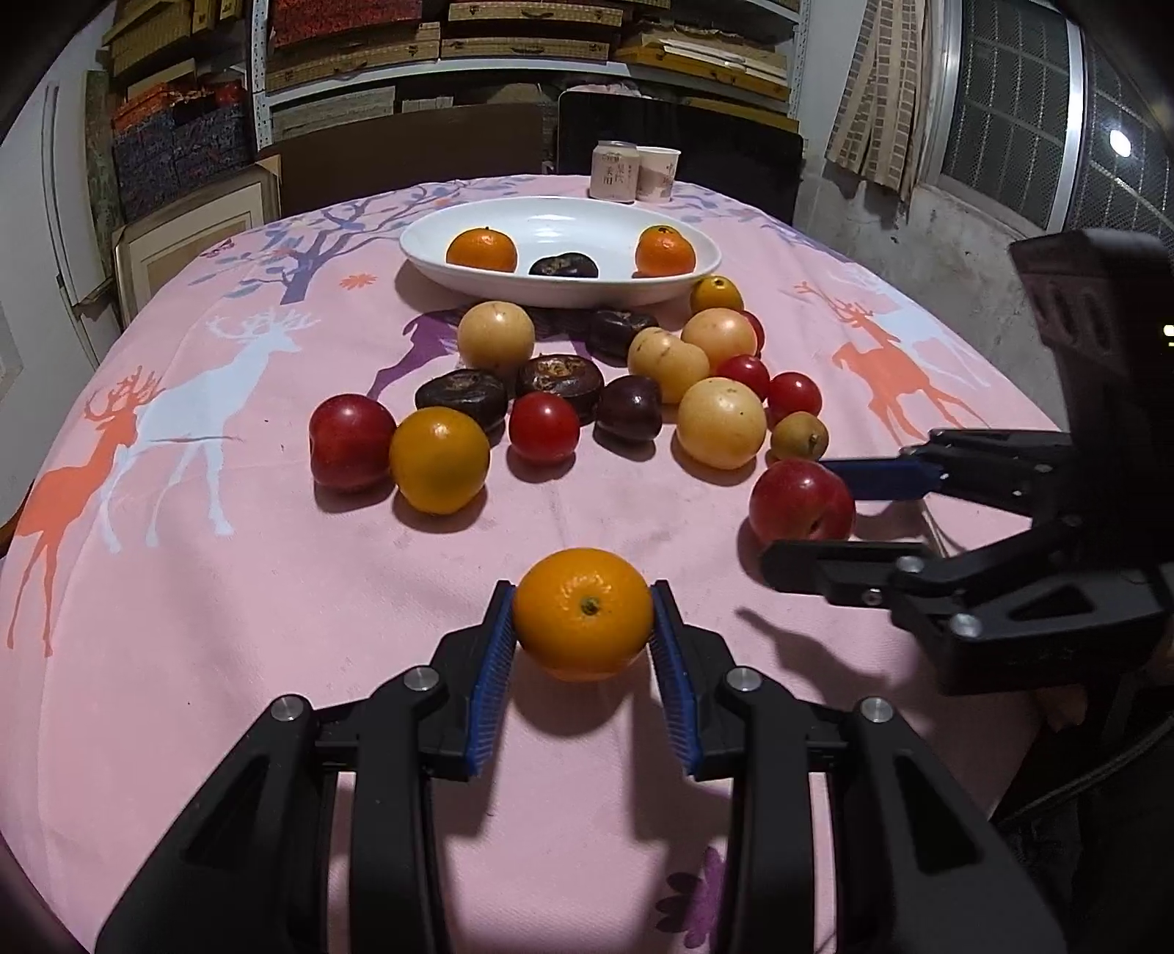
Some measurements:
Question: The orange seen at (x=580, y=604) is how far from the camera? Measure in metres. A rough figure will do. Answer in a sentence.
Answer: The depth of the orange seen at (x=580, y=604) is 0.10 m.

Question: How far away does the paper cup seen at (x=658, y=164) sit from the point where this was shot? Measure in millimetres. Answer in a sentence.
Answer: The range from the camera to the paper cup seen at (x=658, y=164) is 512 mm.

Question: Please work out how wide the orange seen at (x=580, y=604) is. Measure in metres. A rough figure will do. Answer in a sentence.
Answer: The orange seen at (x=580, y=604) is approximately 0.03 m in width.

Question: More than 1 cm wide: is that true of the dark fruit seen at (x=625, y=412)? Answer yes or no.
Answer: yes

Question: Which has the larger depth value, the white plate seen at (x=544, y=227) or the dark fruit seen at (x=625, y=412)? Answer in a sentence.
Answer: Between the dark fruit seen at (x=625, y=412) and the white plate seen at (x=544, y=227), the one that lies farther from the camera is the white plate.

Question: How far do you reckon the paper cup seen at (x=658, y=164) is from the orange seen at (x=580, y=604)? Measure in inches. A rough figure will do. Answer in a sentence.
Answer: Taking depth into account, the paper cup seen at (x=658, y=164) and the orange seen at (x=580, y=604) are 25 in apart.

